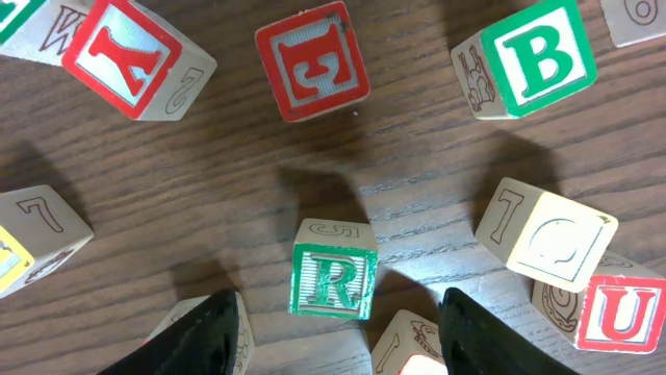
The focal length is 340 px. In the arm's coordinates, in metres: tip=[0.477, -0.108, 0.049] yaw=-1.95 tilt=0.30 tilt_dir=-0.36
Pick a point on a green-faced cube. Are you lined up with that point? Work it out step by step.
Green-faced cube: at (334, 271)
Spot straight below the gripper: (332, 273)
Gap right in the image ≈ 0.001 m
Gap up in the image ≈ 0.001 m
Image right, in the arm's axes = (cos(yaw), sin(yaw)) = (cos(-1.95), sin(-1.95)) = (-0.370, -0.929)
Image up, in the arm's axes = (-sin(yaw), cos(yaw)) = (0.929, -0.370)
Move = gap right × image right + gap up × image up = 0.001 × (-0.370, -0.929) + 0.001 × (0.929, -0.370) = (0.001, -0.001) m
Goal = tip + move = (0.477, -0.108) + (0.001, -0.001) = (0.478, -0.109) m
Length of the move = √(0.001² + (-0.001)²) = 0.001 m
Lined up (within 0.02 m)? 0.001 < 0.02, so yes
